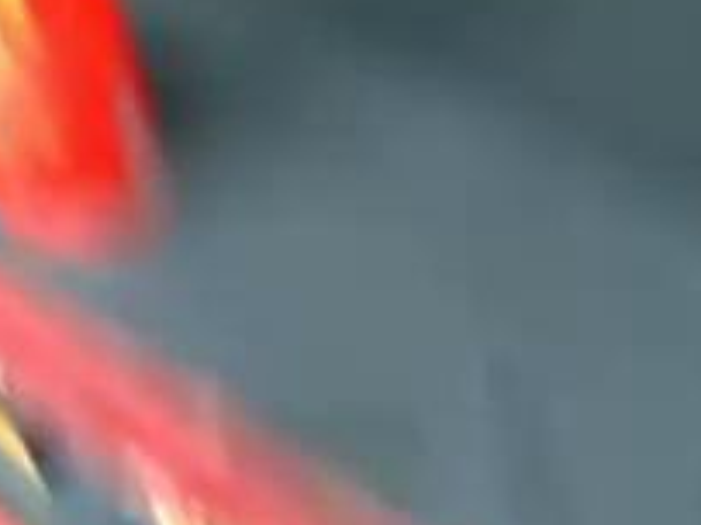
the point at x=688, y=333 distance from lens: 37 cm
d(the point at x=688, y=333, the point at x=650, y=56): 12 cm
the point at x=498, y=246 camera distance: 39 cm
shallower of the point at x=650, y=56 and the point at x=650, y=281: the point at x=650, y=281
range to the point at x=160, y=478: 34 cm
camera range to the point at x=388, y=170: 40 cm
